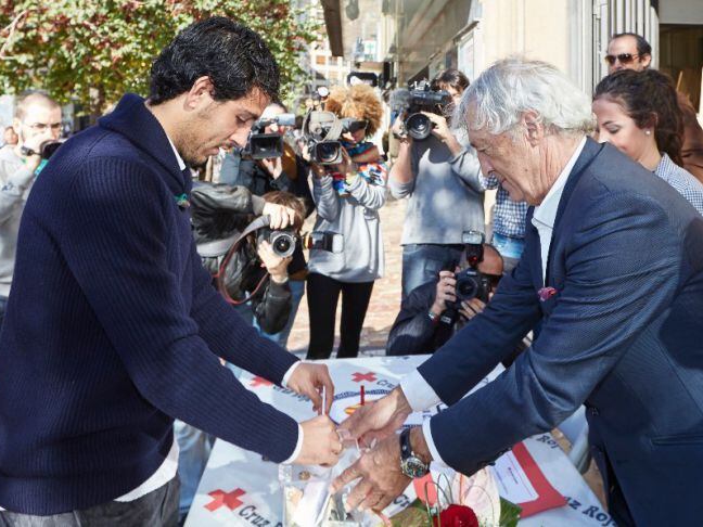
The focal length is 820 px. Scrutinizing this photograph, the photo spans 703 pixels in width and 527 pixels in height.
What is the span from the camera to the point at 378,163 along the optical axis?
5087mm

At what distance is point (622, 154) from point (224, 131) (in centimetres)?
98

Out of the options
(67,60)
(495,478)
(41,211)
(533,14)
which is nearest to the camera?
(41,211)

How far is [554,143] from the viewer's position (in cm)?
199

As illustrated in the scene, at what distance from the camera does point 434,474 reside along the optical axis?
216cm

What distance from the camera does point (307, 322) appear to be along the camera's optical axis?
7992mm

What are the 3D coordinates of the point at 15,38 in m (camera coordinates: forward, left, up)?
(11.38, 4.61, 3.09)

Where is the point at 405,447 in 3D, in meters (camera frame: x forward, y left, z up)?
(2.09, -0.14, -0.47)

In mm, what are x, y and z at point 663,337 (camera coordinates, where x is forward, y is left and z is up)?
(1805, -695, -166)

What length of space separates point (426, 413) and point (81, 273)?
1330mm

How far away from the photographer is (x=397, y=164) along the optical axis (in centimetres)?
512

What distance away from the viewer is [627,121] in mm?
3314

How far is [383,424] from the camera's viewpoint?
8.04 ft

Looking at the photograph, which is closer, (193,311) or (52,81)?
(193,311)

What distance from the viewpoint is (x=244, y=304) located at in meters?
4.23

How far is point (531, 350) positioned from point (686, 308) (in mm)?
363

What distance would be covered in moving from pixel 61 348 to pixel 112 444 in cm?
26

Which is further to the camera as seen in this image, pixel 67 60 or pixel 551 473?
pixel 67 60

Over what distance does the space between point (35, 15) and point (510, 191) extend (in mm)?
10750

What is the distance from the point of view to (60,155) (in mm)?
1809

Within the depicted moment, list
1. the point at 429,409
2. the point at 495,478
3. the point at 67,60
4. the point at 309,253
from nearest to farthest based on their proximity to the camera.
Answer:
1. the point at 495,478
2. the point at 429,409
3. the point at 309,253
4. the point at 67,60

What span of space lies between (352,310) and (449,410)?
9.69 ft

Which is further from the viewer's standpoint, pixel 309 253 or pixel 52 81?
pixel 52 81
